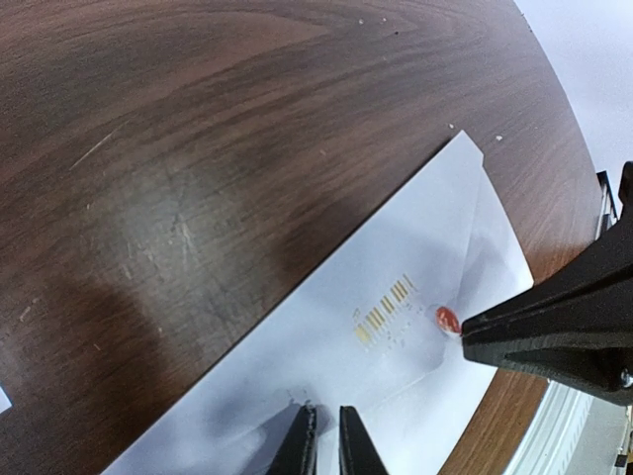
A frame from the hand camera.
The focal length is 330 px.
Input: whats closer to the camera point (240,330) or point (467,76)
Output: point (240,330)
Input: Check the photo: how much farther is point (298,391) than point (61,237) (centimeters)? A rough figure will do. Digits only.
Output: 3
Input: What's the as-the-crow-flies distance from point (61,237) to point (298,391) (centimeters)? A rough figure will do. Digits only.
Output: 8
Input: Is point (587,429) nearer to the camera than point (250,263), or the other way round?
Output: point (250,263)
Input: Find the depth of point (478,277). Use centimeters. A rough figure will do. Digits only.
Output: 16
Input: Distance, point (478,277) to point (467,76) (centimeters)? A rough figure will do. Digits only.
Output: 14
